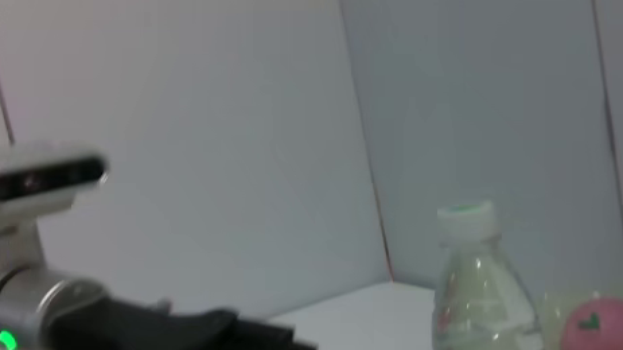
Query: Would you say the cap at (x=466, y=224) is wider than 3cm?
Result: no
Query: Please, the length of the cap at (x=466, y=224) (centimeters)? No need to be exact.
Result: about 3cm
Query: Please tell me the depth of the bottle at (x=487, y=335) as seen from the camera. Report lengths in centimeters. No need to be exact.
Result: about 42cm
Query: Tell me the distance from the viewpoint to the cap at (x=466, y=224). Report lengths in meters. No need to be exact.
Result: about 0.42m
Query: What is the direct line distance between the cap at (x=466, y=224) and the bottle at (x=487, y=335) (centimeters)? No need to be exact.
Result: about 6cm
